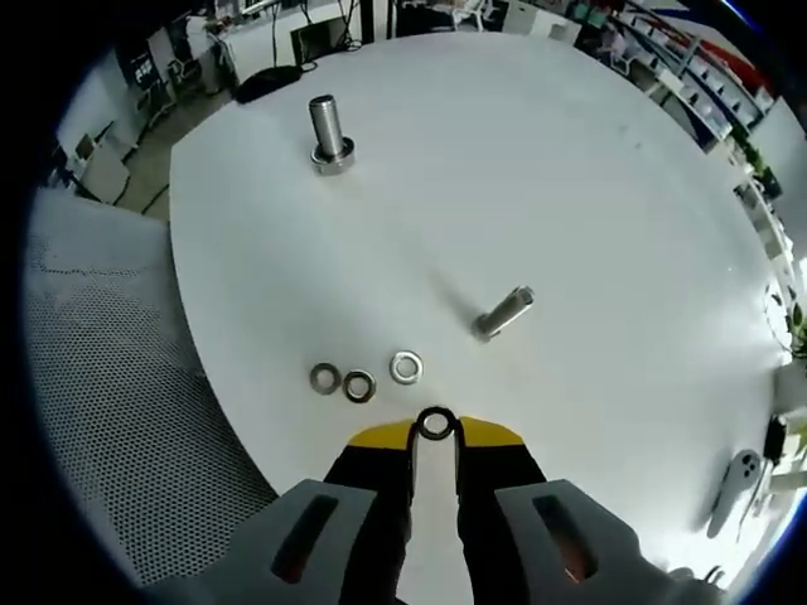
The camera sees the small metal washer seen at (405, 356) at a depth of 148 mm.
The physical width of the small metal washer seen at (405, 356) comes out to 18 mm.
